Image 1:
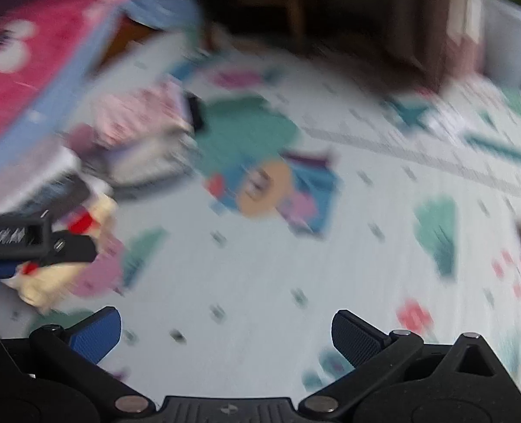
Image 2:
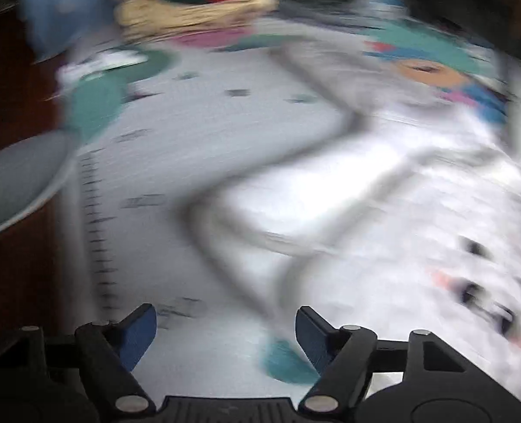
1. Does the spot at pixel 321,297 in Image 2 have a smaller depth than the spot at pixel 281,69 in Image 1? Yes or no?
Yes
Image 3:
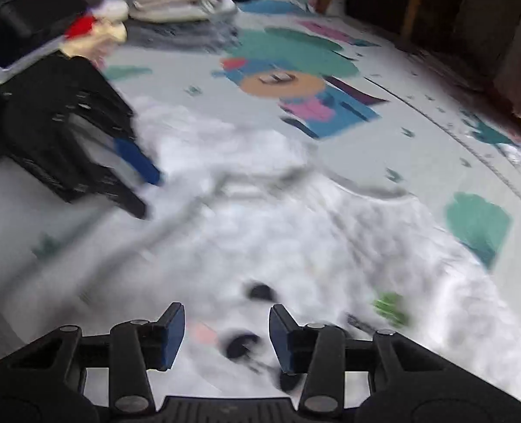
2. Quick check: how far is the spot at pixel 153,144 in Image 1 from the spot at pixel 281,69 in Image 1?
66.3 cm
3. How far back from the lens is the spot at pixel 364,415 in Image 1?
5.1 cm
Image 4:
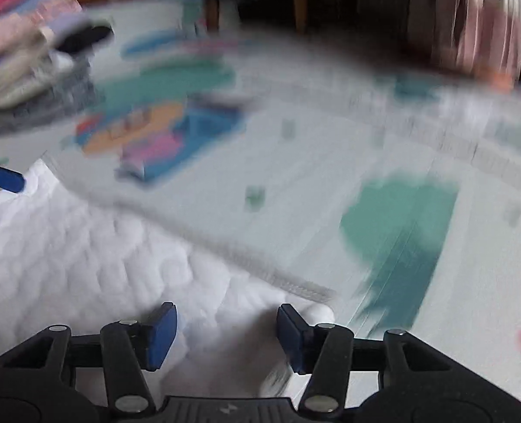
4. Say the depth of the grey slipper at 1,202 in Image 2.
22.3 cm
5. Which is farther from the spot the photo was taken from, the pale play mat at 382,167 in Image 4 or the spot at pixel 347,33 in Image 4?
The spot at pixel 347,33 in Image 4
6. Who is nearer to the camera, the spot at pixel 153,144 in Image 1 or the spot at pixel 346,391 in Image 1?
The spot at pixel 346,391 in Image 1
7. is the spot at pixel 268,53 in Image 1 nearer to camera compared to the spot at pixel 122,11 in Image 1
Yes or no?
No
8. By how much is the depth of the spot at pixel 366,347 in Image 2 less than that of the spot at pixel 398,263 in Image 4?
15.3 cm
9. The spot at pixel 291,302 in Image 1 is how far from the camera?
50.7 cm
